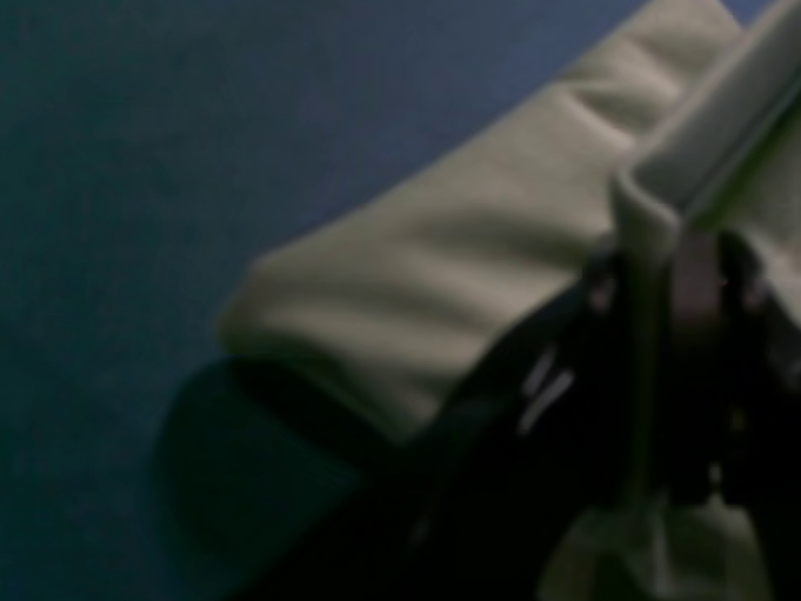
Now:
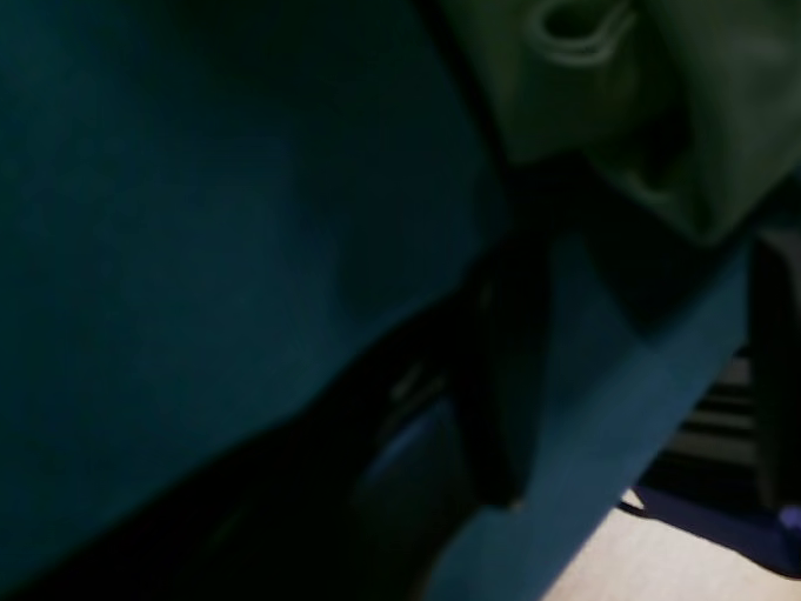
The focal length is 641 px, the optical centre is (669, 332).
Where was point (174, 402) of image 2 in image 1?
out of view
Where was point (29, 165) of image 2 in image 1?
out of view
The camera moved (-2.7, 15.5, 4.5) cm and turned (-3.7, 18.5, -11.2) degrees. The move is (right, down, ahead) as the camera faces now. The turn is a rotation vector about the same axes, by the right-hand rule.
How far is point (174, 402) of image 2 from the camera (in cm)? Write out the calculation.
Same point in image 1: out of view, so can't triangulate
Depth ~ 10.0 cm
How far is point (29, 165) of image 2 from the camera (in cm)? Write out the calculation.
Same point in image 1: out of view, so can't triangulate
Depth ~ 8.8 cm
